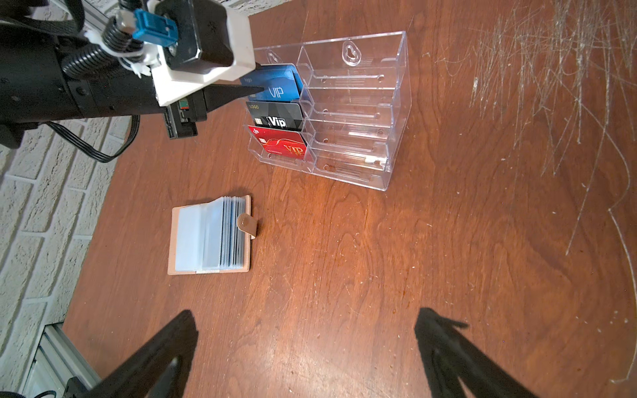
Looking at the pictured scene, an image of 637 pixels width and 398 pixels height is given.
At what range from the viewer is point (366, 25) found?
1.027 feet

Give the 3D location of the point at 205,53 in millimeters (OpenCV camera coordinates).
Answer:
(-56, -72, 122)

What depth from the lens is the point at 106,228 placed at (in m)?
0.55

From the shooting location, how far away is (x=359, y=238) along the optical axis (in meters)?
0.26

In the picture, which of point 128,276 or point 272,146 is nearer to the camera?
point 272,146

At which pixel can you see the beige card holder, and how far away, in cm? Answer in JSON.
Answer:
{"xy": [211, 235], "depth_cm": 32.8}

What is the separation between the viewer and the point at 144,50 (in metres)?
0.13

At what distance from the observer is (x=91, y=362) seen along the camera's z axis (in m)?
0.46

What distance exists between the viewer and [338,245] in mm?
265

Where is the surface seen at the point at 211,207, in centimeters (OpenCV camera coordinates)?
(-14.6, 1.7, 34.0)

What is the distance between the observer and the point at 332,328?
9.81 inches

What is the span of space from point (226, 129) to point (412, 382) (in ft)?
1.36

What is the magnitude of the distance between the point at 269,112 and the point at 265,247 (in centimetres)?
16.8

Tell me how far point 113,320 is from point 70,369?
0.529 feet

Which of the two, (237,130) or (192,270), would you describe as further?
(237,130)

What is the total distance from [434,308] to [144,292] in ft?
1.60

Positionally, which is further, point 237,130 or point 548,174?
point 237,130

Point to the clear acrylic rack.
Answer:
(355, 113)

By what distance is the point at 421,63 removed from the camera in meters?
0.27
